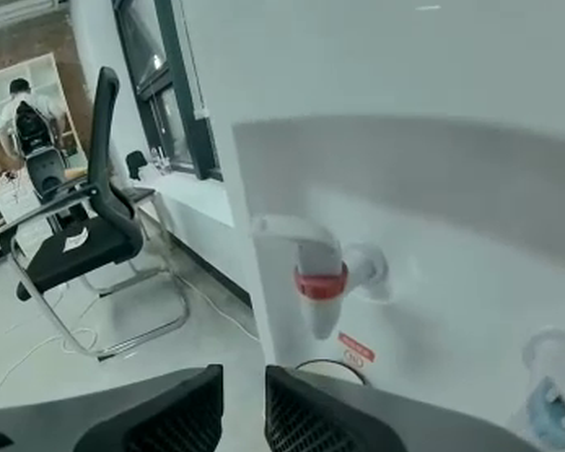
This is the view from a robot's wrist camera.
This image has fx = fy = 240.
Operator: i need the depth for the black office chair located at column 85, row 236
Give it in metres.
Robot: 0.78
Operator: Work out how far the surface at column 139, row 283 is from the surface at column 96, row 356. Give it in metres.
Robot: 0.54
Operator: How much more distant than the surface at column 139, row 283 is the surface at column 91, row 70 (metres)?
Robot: 0.42
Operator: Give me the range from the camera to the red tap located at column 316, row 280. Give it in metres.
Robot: 0.11
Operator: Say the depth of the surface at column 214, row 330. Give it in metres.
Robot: 0.93
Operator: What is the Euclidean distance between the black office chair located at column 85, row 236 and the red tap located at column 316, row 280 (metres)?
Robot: 1.03
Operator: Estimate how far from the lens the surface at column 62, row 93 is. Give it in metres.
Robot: 1.82
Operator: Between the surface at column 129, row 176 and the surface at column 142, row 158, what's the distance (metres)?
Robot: 0.20
